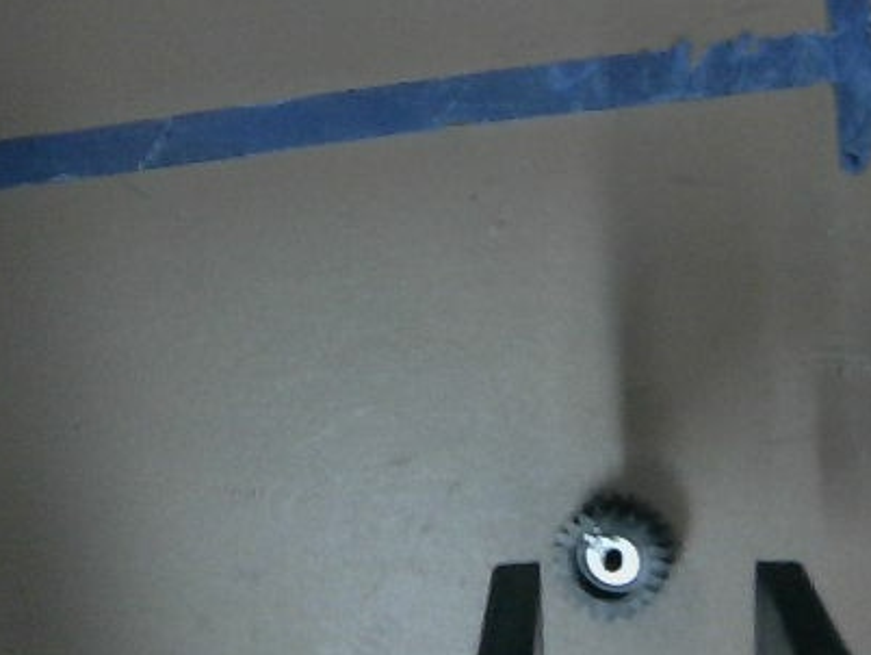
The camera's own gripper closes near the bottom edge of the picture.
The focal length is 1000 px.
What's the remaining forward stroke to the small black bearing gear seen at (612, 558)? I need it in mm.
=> 33
